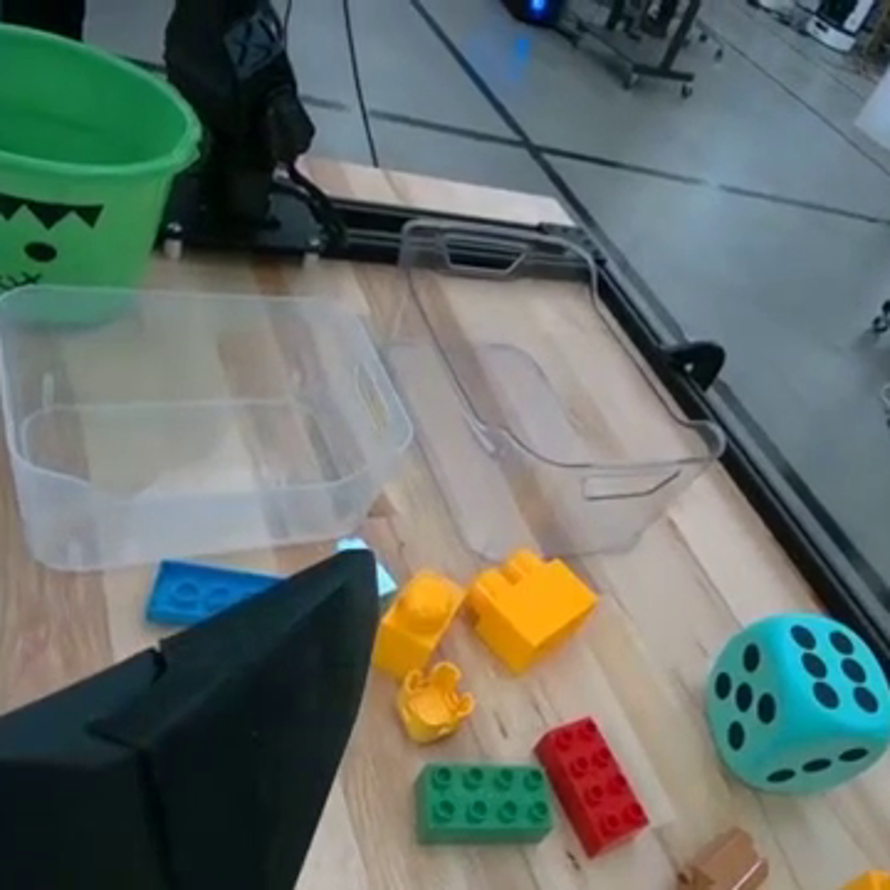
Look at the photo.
**Question:** If a tracker's offset is estimated x minus true x (rightward positive), and it put the estimate on the cyan die at 802,718 when the truth was the blue brick at 199,589, is the offset negative or positive?
A. negative B. positive
**Answer:** B

**Question:** Would the orange brick at 532,601 have to move leftward in the image to sit directly above or below the blue brick at 199,589?
A. yes B. no
**Answer:** A

**Question:** Is the strip of image to the left of the cyan die at 802,718 wider than the strip to its right?
A. no B. yes
**Answer:** B

